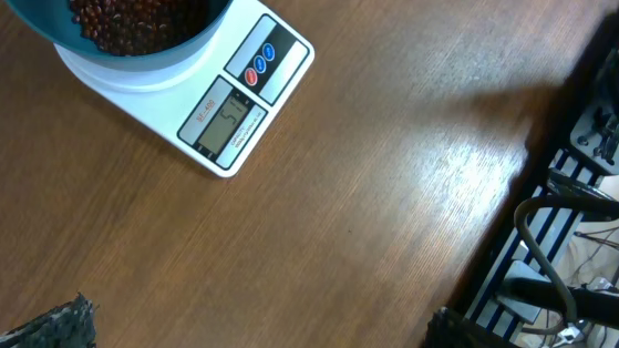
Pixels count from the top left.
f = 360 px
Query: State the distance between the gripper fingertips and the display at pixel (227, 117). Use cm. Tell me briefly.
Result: Looks like 25.3cm.
